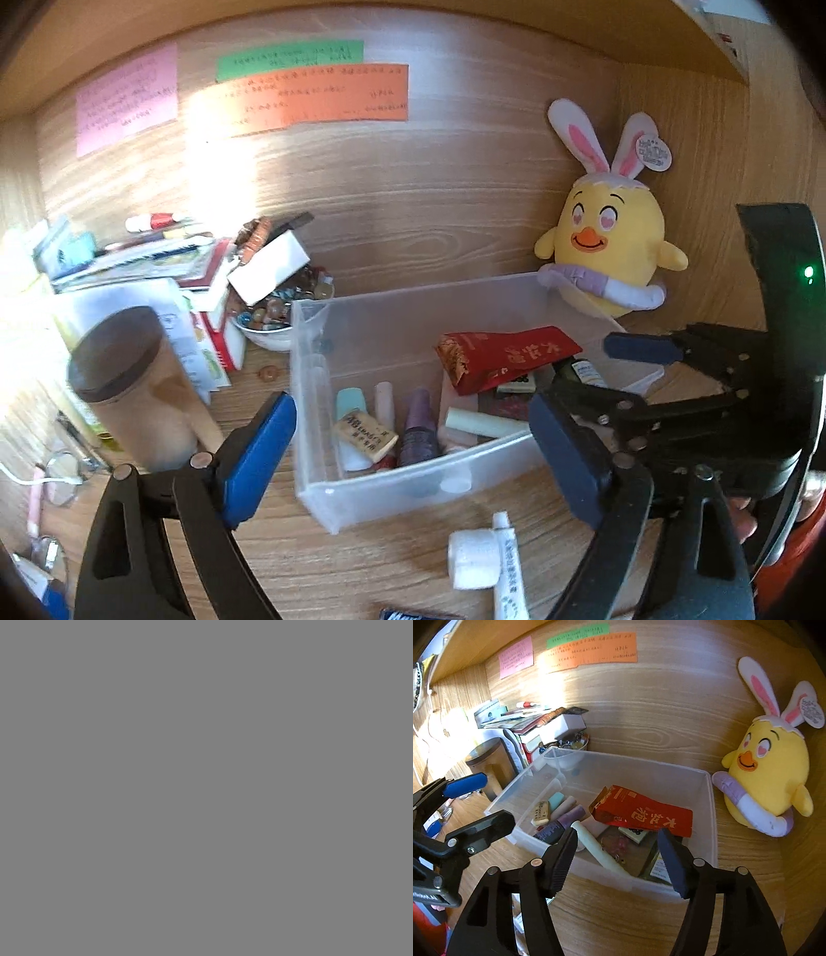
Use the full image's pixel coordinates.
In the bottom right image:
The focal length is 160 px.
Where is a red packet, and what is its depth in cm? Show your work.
Pixel: (643, 811)
Edge pixels: (592, 801), (692, 819)
Size in the image = √((692 - 592)² + (819 - 801)²) = 102 px
True size ≈ 13.5 cm
Depth = focal length × true size / size in the image = 160 × 13.5 / 102 = 21.2 cm
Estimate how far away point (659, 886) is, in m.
0.097
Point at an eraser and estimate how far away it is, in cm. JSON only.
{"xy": [541, 812], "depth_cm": 21.0}
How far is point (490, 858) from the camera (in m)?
0.180
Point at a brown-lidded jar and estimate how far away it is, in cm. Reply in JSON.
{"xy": [488, 764], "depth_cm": 21.4}
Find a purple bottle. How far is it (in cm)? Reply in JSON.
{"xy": [565, 823], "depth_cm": 20.4}
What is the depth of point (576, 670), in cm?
24.7
